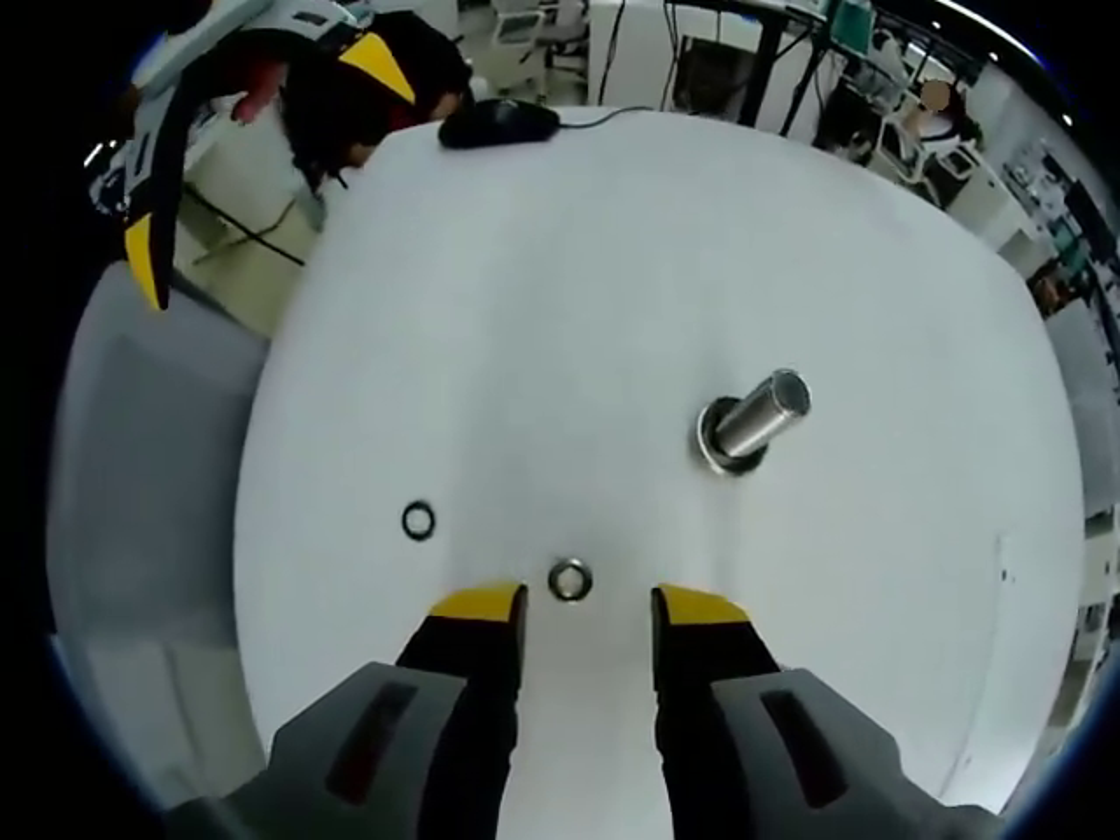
If a sideways scanning beam hits the upright bolt near (756, 422) after the washer near (569, 580), is it travelling toward the right or left?
Answer: Right
Scanning the image left to right, which of the upright bolt near (756, 422) or the washer near (569, 580) would the arm reach last?
Answer: The upright bolt
